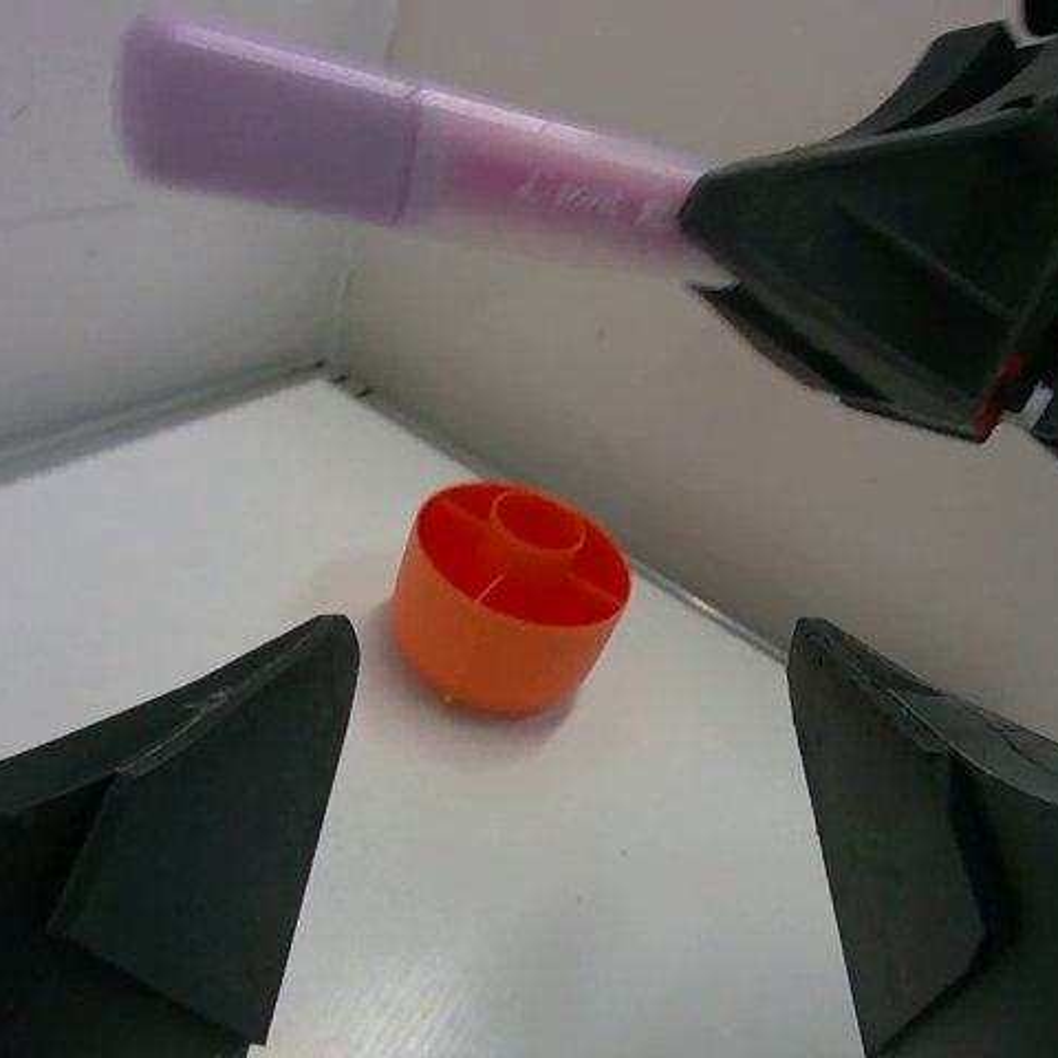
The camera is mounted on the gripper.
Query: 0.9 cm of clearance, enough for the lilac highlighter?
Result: no
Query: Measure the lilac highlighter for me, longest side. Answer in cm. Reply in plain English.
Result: I'd say 9.2 cm.
